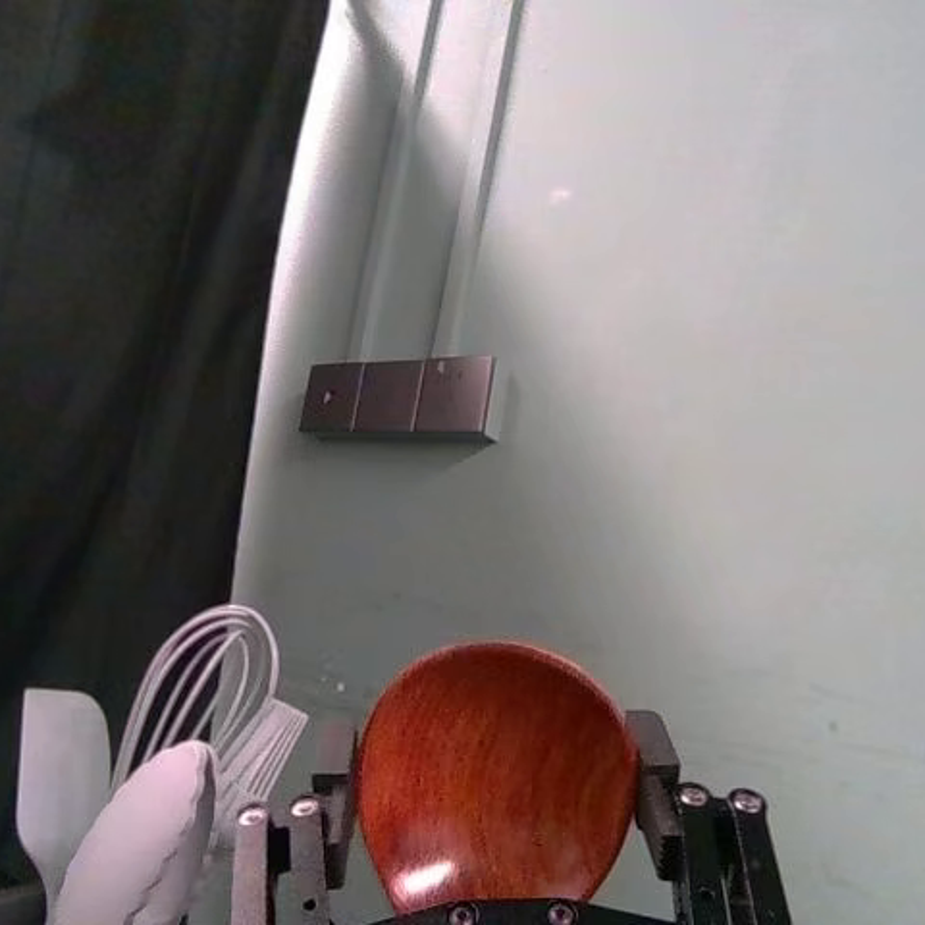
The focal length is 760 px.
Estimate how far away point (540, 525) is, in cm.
77.9
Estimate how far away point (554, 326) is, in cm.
82.4
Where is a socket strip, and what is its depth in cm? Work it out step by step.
Pixel: (403, 397)
Opposite edges: (402, 361), (402, 440)
Apparent size = 440 - 361 = 79 px
Real size ≈ 9.2 cm
Distance = focal length · real size / apparent size = 760 · 9.2 / 79 = 88.5 cm
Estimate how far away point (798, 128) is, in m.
0.734
